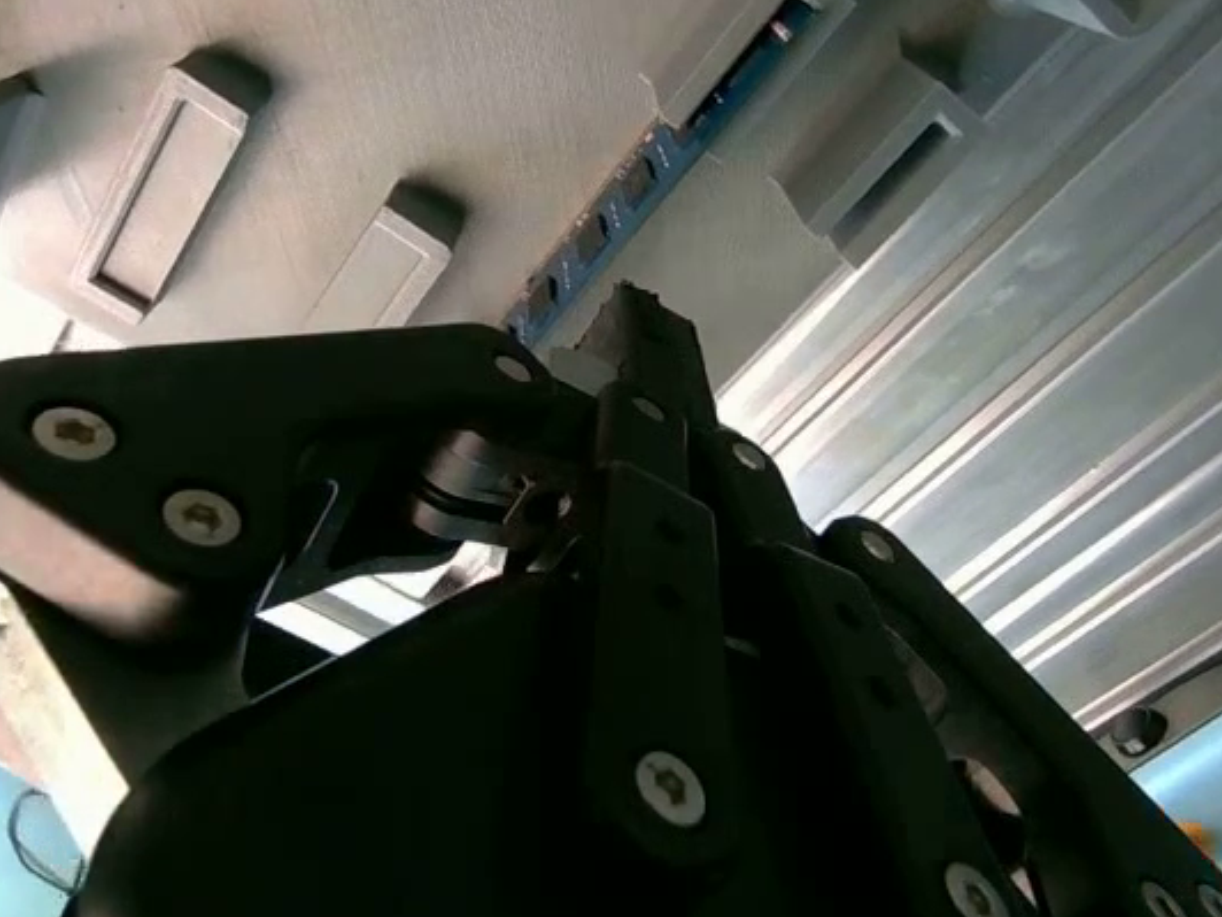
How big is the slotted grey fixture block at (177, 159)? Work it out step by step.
Actual size ≈ 6.2 cm
Edges: (99, 307), (231, 59)
Apparent size = sqrt((231 - 99)^2 + (307 - 59)^2) = 281 px
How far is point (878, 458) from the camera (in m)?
0.240
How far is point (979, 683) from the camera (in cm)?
10.6
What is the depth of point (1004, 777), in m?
0.100
